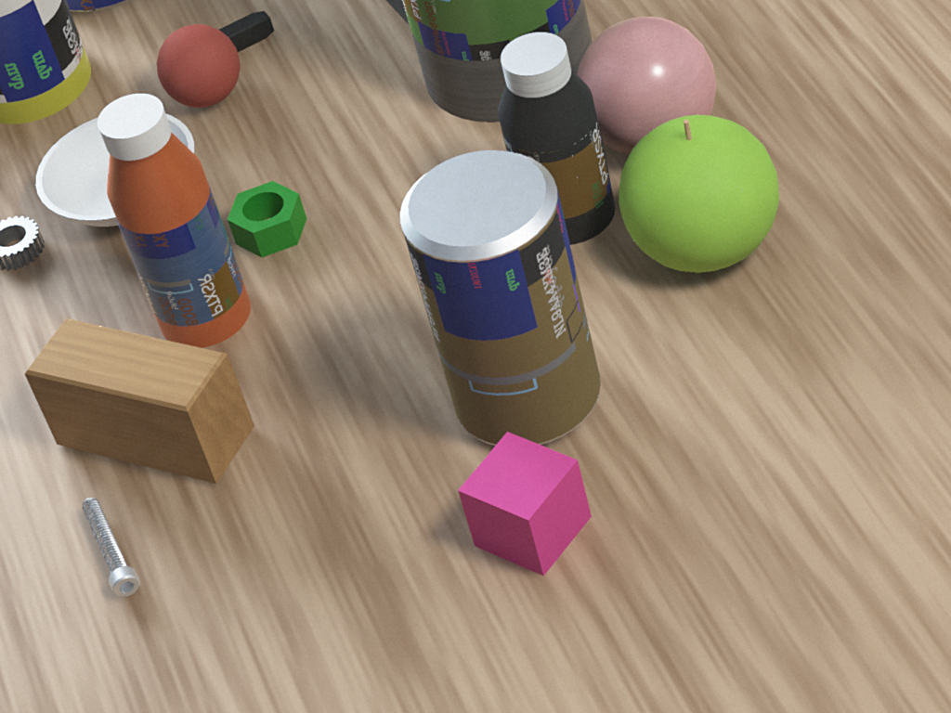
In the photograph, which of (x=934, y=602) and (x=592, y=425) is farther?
(x=592, y=425)

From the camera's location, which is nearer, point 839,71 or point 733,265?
point 733,265

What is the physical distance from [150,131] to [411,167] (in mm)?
180

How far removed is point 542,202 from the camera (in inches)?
40.68

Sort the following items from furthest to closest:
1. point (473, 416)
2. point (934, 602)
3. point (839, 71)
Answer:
point (839, 71) → point (473, 416) → point (934, 602)

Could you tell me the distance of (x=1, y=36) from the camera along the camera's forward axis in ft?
4.26

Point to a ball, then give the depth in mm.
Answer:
(645, 78), 1177 mm

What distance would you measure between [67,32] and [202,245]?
9.02 inches

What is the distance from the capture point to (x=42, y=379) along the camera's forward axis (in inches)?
44.38

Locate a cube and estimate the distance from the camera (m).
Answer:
(525, 503), 1.037 m

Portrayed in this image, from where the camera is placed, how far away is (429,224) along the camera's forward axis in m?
1.04

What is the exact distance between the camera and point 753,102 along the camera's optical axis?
48.78 inches

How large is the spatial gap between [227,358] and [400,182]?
174mm

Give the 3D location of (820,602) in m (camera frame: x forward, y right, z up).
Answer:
(1.018, 0.139, -0.099)

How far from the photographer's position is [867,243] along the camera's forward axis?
1.16 meters

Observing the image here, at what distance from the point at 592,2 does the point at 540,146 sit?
0.635 feet

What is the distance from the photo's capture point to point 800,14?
50.37 inches

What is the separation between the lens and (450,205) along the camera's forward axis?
104.3 centimetres

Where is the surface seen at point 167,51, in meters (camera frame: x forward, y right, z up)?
(1.295, -0.157, 0.156)
